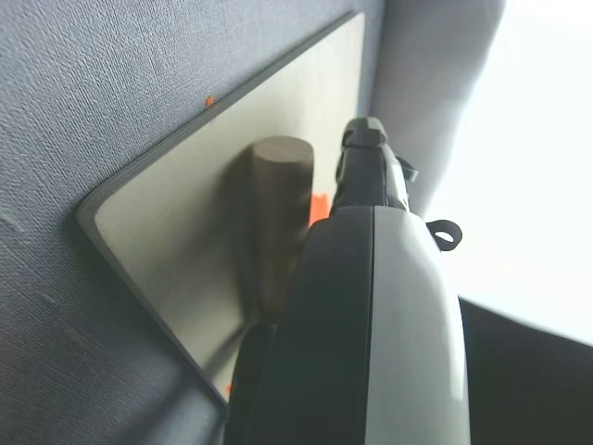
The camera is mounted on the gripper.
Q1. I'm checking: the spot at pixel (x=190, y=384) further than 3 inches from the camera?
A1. Yes.

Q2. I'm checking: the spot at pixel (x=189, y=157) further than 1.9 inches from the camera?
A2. Yes.

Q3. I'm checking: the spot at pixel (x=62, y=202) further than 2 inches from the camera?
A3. Yes.

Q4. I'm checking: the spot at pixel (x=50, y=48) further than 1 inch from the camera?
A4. Yes.

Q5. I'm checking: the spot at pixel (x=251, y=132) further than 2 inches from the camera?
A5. Yes.

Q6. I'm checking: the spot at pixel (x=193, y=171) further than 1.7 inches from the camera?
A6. Yes.

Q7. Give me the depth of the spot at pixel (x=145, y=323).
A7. Approx. 4 inches.

